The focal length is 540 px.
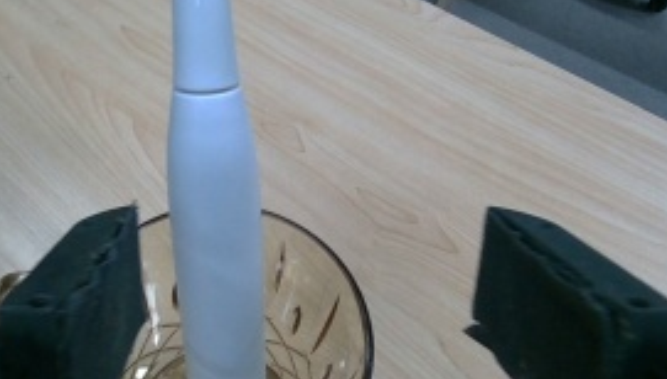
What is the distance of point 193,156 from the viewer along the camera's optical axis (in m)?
0.118

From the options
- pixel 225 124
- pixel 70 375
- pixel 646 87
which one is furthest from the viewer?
pixel 646 87

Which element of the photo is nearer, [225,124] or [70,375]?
[70,375]

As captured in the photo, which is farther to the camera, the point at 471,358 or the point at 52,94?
the point at 52,94

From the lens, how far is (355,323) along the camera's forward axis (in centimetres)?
14.1

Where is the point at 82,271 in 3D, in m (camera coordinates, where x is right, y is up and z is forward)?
(-0.035, -0.012, 0.071)

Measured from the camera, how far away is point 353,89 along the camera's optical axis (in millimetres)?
340

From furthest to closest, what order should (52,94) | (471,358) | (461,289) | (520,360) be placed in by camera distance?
(52,94) → (461,289) → (471,358) → (520,360)

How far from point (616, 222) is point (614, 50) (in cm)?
136.3

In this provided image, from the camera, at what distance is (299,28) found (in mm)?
368

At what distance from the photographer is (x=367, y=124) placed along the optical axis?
1.061 ft

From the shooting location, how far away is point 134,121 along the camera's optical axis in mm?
291

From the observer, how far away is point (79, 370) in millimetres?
65

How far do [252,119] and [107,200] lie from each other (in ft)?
0.316

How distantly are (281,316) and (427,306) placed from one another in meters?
0.095

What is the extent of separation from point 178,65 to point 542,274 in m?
0.083

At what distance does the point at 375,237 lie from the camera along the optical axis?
27.6 cm

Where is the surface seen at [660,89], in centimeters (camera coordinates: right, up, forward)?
(79.2, 24.2, 142.6)

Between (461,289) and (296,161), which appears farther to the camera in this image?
(296,161)

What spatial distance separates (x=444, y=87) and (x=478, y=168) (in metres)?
0.067

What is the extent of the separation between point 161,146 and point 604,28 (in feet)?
5.118

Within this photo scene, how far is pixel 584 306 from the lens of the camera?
7.5cm

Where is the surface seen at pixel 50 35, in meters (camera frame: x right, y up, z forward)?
(-0.179, 0.098, 0.321)
